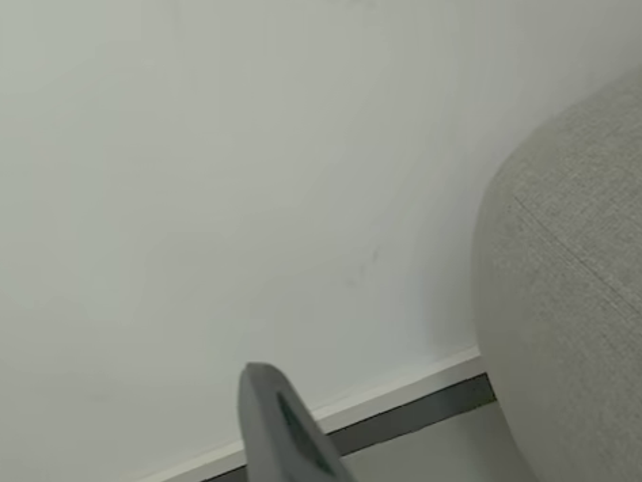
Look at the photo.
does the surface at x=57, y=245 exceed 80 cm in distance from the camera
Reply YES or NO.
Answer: NO
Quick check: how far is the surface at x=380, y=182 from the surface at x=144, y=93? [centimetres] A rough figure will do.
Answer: 21
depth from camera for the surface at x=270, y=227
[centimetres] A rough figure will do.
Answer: 60
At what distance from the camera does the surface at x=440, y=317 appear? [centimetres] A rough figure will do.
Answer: 68
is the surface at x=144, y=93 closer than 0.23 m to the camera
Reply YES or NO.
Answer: NO
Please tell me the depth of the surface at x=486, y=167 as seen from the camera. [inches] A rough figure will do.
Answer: 24
